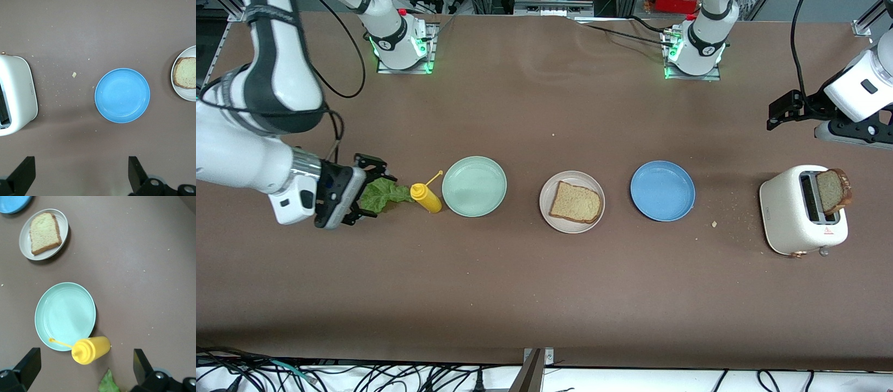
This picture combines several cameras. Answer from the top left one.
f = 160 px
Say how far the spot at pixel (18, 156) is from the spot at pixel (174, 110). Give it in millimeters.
629
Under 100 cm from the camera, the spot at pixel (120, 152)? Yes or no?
Yes
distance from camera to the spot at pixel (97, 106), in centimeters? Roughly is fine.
57
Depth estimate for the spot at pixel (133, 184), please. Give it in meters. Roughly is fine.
0.13
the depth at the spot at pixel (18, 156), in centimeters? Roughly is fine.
60
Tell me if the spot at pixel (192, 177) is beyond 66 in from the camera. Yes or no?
No
